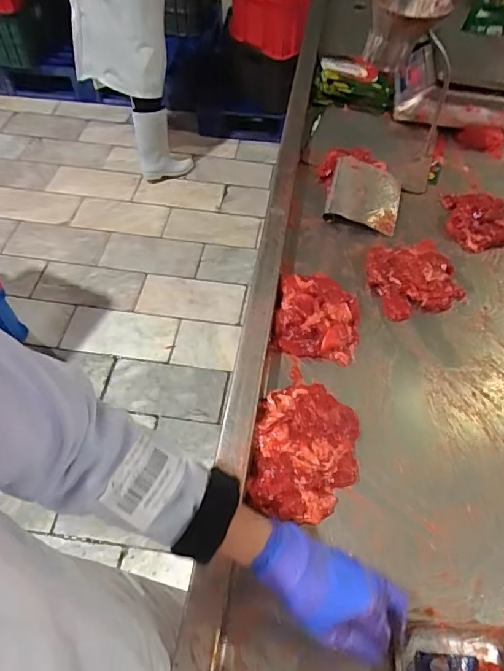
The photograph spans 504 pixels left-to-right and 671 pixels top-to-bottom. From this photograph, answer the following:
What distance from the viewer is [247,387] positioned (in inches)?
24.20

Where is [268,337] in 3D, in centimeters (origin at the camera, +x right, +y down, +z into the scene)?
(2.4, 0.4, 66.4)

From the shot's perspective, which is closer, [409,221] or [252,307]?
[252,307]

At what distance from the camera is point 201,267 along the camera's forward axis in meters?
1.905

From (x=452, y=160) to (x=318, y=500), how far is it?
77.0cm

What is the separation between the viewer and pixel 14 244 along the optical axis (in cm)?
205.1

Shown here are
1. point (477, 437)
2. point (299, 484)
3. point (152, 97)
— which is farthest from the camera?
point (152, 97)

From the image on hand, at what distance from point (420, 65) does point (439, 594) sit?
1.055 m

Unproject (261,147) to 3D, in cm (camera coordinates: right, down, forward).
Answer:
(5.0, -92.2, 238.1)

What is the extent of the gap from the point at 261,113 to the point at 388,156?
1.646 meters

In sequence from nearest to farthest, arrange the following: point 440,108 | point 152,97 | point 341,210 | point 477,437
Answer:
point 477,437
point 341,210
point 440,108
point 152,97

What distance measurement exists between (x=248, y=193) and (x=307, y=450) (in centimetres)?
178.3

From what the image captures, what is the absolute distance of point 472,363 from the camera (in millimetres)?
702

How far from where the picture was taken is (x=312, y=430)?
23.42 inches

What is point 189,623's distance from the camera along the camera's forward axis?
1.489 ft

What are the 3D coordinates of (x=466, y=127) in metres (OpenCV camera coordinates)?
(0.456, -0.438, 1.018)

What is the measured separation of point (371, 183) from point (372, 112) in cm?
27.7

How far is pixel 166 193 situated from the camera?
7.365ft

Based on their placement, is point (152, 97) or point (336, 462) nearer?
point (336, 462)

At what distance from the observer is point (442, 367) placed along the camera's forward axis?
69.9 cm

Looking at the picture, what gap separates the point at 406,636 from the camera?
1.519 feet

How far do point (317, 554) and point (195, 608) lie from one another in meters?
0.146

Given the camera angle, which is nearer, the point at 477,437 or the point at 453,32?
the point at 477,437
